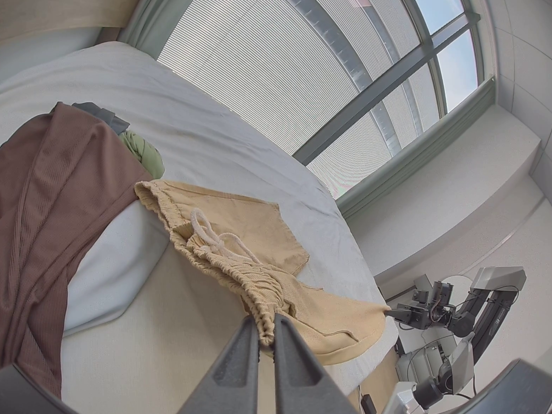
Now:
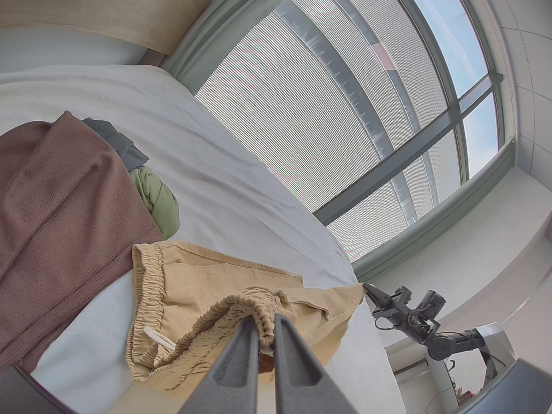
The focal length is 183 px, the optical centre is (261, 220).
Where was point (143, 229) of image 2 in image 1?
[138, 173]
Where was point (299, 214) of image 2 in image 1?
[276, 155]
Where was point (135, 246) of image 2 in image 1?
[137, 183]
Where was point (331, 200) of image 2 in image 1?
[312, 137]
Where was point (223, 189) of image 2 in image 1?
[199, 137]
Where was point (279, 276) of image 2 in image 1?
[256, 204]
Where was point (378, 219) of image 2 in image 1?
[360, 153]
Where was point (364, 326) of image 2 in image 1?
[348, 251]
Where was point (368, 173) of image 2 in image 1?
[345, 108]
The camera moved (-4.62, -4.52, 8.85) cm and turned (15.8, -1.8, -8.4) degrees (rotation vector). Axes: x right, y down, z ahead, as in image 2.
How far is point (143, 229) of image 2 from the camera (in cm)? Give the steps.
In image 1: (138, 173)
Lens distortion: too large to triangulate
Estimated depth ≈ 21.7 cm
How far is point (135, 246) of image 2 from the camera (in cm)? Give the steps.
In image 1: (137, 183)
Lens distortion: too large to triangulate
Estimated depth ≈ 18.9 cm
